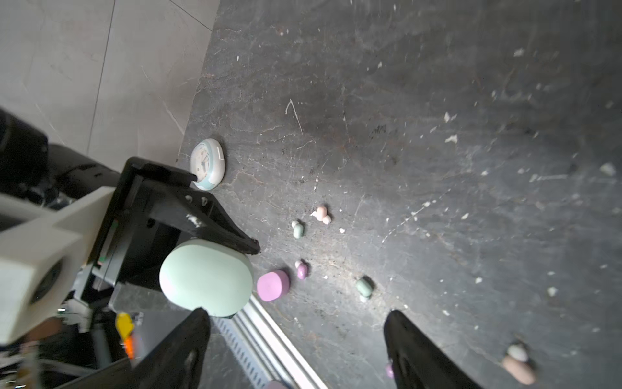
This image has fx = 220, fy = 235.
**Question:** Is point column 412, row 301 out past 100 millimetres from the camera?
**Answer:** yep

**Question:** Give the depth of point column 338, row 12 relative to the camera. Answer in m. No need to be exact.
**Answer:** 0.34 metres

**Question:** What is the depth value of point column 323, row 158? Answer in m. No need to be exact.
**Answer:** 0.34 metres

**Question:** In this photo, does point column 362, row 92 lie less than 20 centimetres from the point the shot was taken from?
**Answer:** nope

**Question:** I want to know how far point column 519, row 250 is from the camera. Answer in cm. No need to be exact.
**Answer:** 21 centimetres

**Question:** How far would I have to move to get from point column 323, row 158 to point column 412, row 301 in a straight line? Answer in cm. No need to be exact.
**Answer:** 21 centimetres

